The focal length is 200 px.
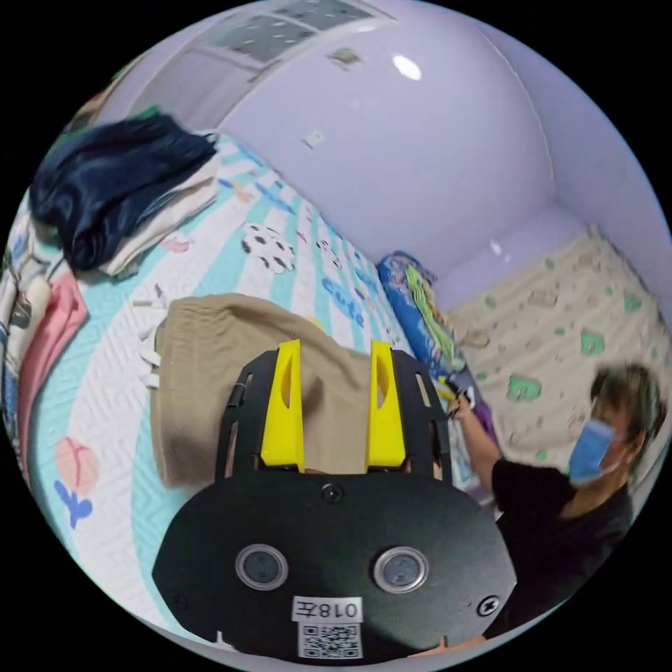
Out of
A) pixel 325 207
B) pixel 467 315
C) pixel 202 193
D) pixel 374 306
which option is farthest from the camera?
pixel 467 315

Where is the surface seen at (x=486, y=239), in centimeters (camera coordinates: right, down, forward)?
(152.3, -105.6, 151.1)

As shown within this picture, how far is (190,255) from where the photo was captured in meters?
0.279

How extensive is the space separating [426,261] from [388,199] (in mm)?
736

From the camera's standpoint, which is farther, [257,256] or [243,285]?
[257,256]

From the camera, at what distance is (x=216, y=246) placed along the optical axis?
342 millimetres

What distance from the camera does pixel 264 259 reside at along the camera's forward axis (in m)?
0.457

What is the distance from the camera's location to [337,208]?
1.225m

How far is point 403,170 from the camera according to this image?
103.2cm

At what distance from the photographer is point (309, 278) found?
60.0cm

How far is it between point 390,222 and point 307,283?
1213mm

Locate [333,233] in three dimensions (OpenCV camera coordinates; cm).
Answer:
(-2.9, -71.1, 117.7)

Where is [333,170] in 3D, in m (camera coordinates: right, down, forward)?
(-0.029, -1.130, 1.005)

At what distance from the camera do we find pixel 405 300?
132.6 centimetres

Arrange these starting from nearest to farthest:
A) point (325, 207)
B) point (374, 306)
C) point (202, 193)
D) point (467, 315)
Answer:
point (202, 193), point (374, 306), point (325, 207), point (467, 315)

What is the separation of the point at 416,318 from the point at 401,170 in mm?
1077

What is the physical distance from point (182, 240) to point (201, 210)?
0.456 feet

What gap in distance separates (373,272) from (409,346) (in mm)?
655

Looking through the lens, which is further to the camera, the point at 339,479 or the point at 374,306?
the point at 374,306

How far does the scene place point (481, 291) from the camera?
1433 millimetres

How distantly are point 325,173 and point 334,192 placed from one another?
0.148 m

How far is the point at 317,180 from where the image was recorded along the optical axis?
1.044m

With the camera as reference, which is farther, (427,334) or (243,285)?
(427,334)
